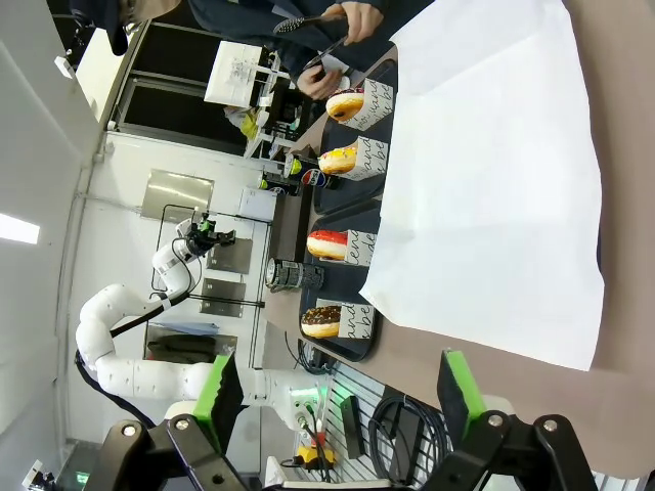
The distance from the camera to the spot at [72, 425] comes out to 286.4 centimetres.
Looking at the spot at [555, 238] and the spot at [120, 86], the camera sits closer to the spot at [555, 238].
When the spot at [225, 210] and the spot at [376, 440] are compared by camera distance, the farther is the spot at [225, 210].
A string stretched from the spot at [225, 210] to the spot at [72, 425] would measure 269.6 centimetres.
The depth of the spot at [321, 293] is 76.2 centimetres.
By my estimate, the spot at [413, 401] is 63.0 centimetres from the camera.
